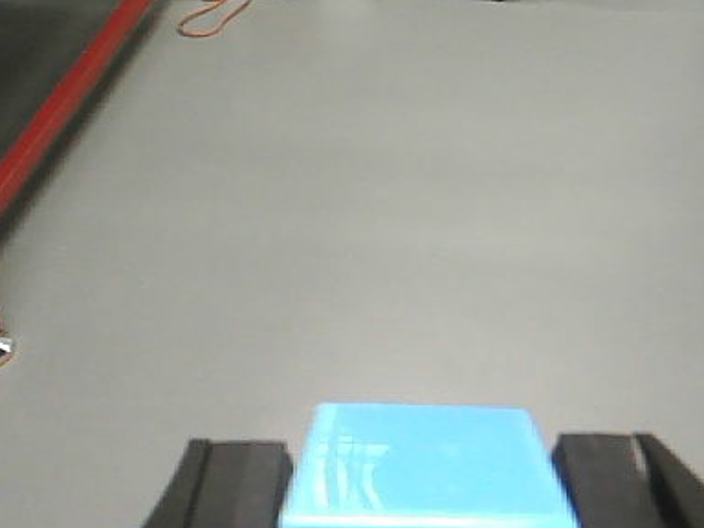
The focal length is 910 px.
What's the z-distance of the bare grey floor at (528, 197) from the camera?
a: 189 cm b: 323 cm c: 65 cm d: 111 cm
a: 189 cm
How far is the spot at pixel (200, 373) from me, looking through this camera?
a: 157 cm b: 320 cm
a: 157 cm
The spot at pixel (677, 153) or the spot at pixel (79, 514): which one is nearer the camera?
a: the spot at pixel (79, 514) b: the spot at pixel (677, 153)
a: the spot at pixel (79, 514)
hey which is further back, the spot at pixel (340, 169) or the spot at pixel (351, 510)
a: the spot at pixel (340, 169) b: the spot at pixel (351, 510)
a: the spot at pixel (340, 169)
camera-to-spot at pixel (514, 279) minus camera-to-spot at pixel (237, 479)?
a: 161 cm b: 74 cm c: 109 cm
a: 161 cm
How far is the bare grey floor at (528, 197) to the spot at pixel (79, 514)?
a: 207 cm b: 148 cm c: 105 cm
c: 105 cm
